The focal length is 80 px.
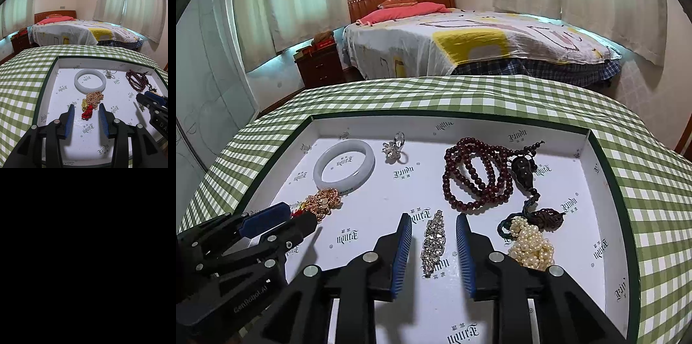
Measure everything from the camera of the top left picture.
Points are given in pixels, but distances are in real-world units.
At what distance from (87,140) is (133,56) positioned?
45.1 centimetres

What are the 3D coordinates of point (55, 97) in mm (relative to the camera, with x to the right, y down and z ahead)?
(-54, 25, 143)

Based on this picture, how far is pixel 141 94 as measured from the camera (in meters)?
0.121

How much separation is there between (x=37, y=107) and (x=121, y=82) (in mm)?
183

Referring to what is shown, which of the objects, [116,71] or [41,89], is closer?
[41,89]

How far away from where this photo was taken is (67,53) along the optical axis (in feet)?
0.888

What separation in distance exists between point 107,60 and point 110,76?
0.040 metres

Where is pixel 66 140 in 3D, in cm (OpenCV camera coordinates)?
(-2.6, 8.2, 9.3)

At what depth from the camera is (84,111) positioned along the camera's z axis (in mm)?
125

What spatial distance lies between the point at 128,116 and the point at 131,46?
114.8cm

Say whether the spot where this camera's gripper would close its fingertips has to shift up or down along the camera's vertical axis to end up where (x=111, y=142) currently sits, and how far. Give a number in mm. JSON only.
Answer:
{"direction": "down", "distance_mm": 51}

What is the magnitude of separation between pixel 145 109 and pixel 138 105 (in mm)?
21

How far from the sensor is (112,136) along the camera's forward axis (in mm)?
60

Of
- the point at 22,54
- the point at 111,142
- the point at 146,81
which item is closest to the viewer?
the point at 111,142

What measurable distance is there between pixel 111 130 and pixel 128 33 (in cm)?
136.9

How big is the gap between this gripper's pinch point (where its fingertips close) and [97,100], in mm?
22

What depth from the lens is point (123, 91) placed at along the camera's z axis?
0.529 ft

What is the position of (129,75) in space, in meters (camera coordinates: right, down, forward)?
(0.125, -0.024, 0.195)

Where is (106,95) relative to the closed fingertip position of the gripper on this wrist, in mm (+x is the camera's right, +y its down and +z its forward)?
(40, -16, 23)

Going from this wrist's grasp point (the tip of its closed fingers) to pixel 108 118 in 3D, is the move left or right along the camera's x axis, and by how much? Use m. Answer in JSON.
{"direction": "right", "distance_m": 0.023}

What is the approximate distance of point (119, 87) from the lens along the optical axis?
6.69 inches

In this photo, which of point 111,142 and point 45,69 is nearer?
point 111,142

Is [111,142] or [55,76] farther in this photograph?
[55,76]

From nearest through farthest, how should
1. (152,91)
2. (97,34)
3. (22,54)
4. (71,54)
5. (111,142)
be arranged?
(111,142), (152,91), (71,54), (22,54), (97,34)

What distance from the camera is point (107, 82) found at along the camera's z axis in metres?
0.178

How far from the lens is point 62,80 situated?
0.172 meters

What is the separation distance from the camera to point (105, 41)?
0.491 metres
